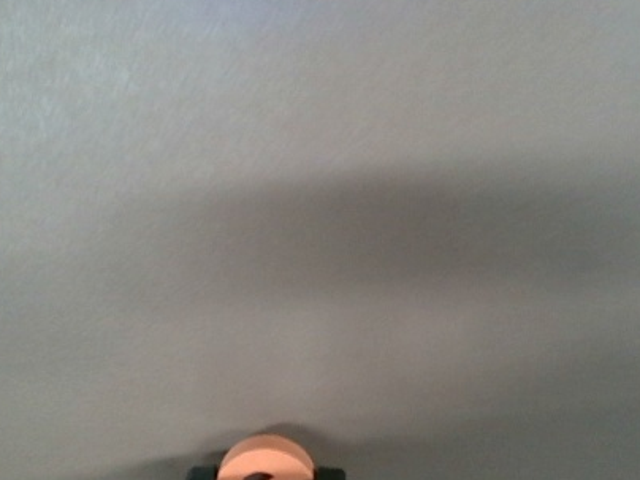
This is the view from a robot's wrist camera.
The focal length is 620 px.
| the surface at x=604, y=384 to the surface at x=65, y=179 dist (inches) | 5.9 |
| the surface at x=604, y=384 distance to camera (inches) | 6.4 |
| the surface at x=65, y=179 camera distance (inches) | 6.0 |
